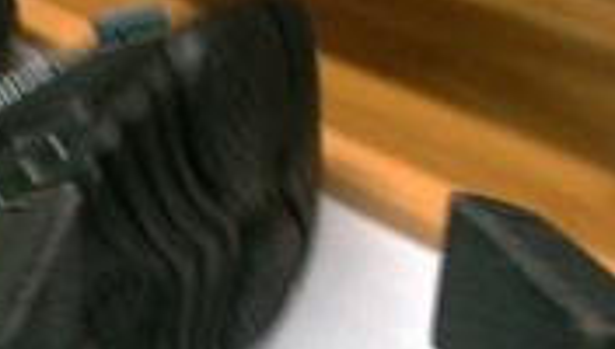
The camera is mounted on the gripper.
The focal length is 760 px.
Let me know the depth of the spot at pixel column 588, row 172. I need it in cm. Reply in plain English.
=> Relative to the camera, the spot at pixel column 588, row 172 sits at a depth of 26.6 centimetres.
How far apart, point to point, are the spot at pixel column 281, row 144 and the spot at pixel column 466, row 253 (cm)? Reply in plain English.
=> Taking depth into account, the spot at pixel column 281, row 144 and the spot at pixel column 466, row 253 are 8.7 centimetres apart.
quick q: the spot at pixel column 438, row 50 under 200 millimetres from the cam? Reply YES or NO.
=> NO
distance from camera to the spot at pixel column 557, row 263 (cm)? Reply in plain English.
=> The camera sees the spot at pixel column 557, row 263 at a depth of 8.5 centimetres.
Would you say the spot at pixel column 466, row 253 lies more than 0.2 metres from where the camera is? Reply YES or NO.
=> NO
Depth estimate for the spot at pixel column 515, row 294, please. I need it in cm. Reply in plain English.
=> The camera sees the spot at pixel column 515, row 294 at a depth of 8.6 centimetres.
